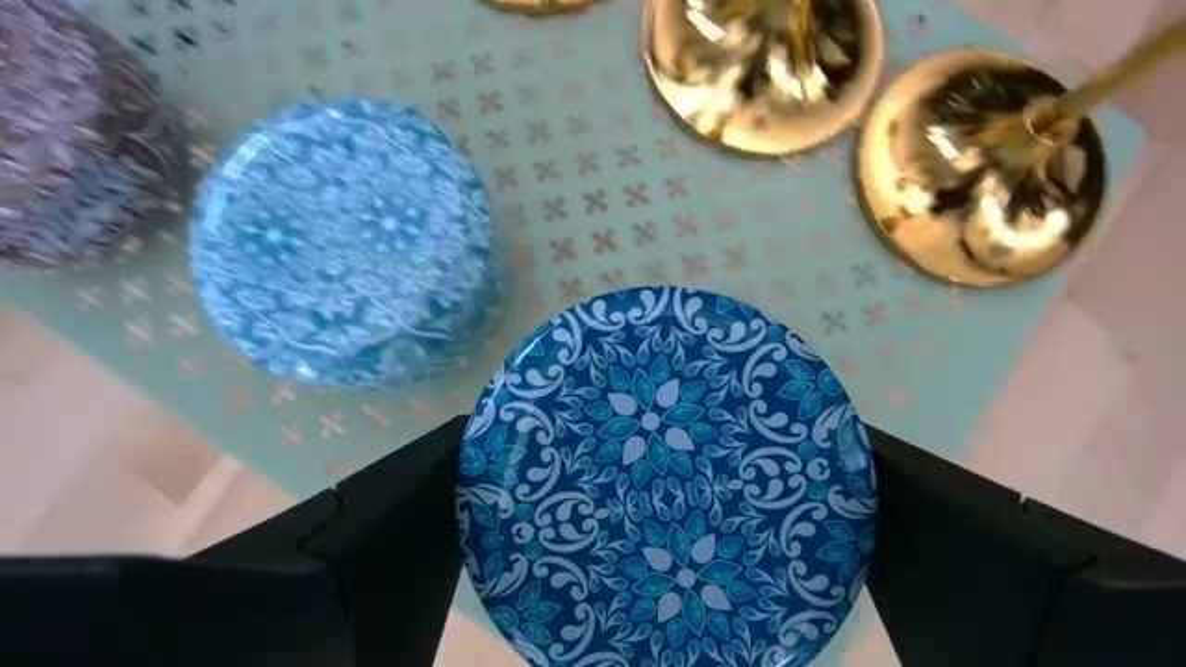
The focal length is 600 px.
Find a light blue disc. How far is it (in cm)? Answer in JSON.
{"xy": [338, 243], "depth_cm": 12.1}
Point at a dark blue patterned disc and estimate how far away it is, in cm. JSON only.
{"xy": [666, 471], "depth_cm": 8.6}
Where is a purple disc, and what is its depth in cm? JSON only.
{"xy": [65, 130], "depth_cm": 12.4}
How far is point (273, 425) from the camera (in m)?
0.155
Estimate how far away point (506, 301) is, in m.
0.161
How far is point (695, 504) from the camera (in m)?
0.085
